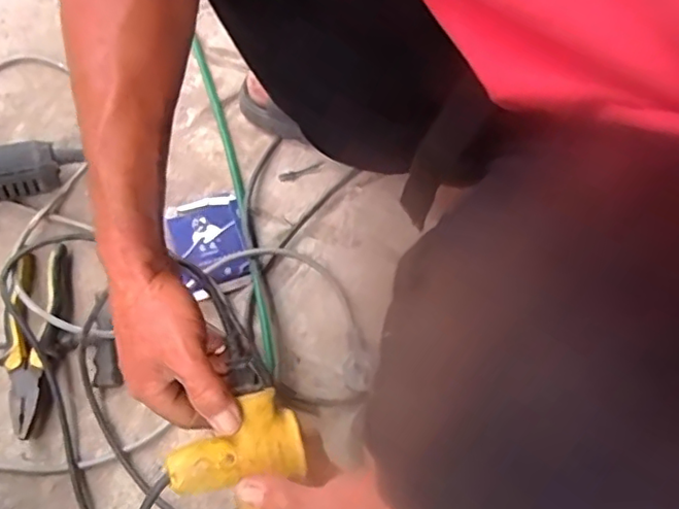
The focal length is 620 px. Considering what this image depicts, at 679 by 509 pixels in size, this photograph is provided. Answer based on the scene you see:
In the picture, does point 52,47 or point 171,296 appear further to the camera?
point 52,47

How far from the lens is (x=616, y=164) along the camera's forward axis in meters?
0.276

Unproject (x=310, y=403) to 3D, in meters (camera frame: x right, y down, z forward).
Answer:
(-0.029, 0.140, 0.577)

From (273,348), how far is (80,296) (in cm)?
20.7

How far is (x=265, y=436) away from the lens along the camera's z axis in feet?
1.313

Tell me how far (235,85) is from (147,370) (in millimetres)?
456

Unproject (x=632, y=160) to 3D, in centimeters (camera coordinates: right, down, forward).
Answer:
(11.4, -3.7, 27.2)

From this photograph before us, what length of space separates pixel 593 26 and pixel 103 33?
0.822 feet

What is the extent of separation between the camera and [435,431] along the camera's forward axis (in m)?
0.254

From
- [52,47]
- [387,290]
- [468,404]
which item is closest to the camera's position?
[468,404]

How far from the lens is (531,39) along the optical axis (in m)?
0.277

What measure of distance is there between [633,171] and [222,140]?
0.513 m

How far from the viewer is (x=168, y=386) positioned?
40.5cm

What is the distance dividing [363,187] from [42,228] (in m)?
0.342

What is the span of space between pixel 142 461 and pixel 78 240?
23.8 cm

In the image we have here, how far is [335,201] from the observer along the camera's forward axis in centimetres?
67.3

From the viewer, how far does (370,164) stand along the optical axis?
2.282ft

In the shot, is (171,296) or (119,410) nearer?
(171,296)

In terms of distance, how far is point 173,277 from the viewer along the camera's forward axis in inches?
15.32

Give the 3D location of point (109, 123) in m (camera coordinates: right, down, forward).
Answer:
(-0.139, -0.079, 0.362)

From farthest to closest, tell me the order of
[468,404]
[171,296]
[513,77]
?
[171,296], [513,77], [468,404]

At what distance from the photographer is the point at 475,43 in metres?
0.310
